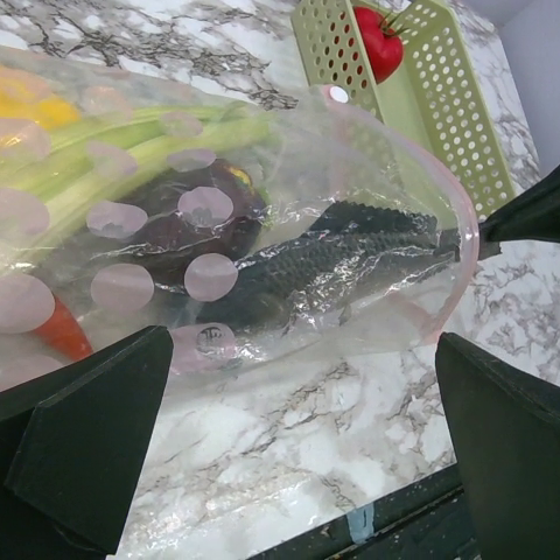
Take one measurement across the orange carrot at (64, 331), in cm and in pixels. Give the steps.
Actual span ≈ 1.6 cm
Edges: (51, 345), (76, 320)
Span in the image = √((76 − 51)² + (345 − 320)²) = 35 px
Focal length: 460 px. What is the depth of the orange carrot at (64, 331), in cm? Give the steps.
Distance from the camera = focal length × actual span / span in the image = 460 × 1.6 / 35 = 21.0 cm
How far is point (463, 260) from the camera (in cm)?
25.9
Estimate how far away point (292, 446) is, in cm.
34.9
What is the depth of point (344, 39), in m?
0.428
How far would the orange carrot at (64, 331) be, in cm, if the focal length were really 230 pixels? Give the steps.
Distance from the camera = focal length × actual span / span in the image = 230 × 1.6 / 35 = 10.5 cm
